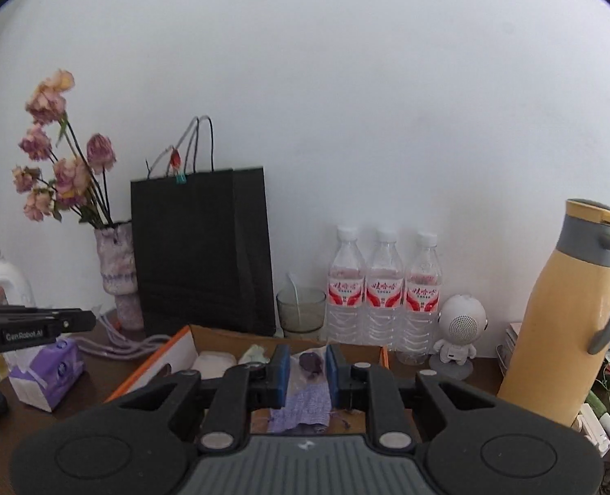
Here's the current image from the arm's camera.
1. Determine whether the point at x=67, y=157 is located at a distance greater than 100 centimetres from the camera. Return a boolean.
false
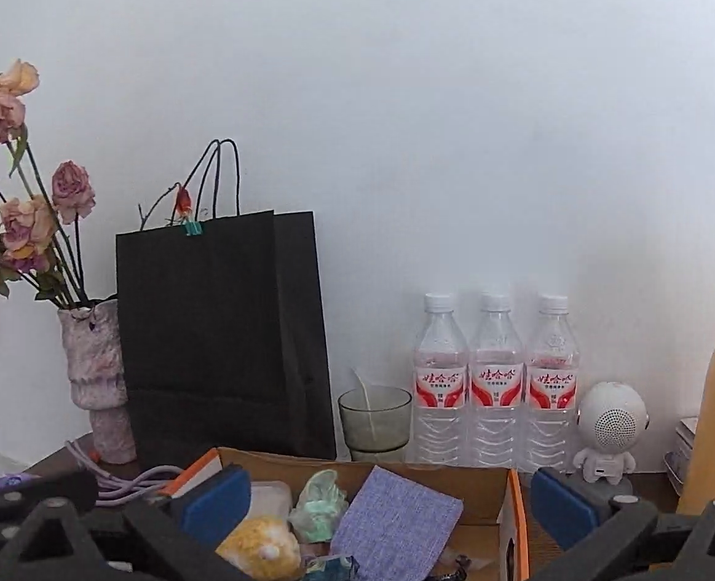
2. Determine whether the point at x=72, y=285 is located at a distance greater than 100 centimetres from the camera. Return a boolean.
false
